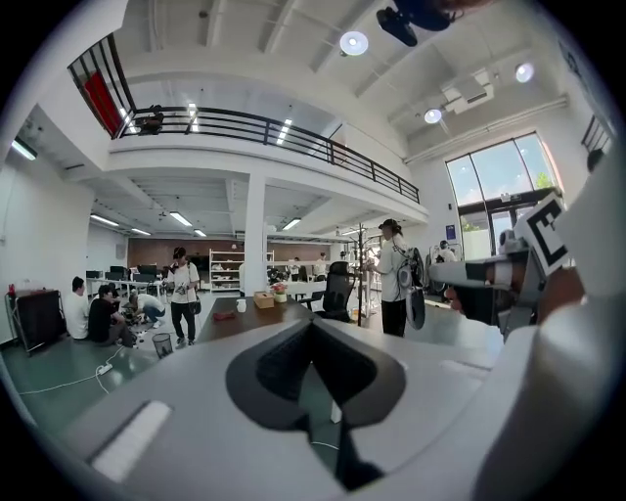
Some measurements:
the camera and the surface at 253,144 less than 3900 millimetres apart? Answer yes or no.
Yes
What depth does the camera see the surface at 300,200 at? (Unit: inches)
Depth: 126.9 inches.
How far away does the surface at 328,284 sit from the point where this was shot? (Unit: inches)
76.4 inches.
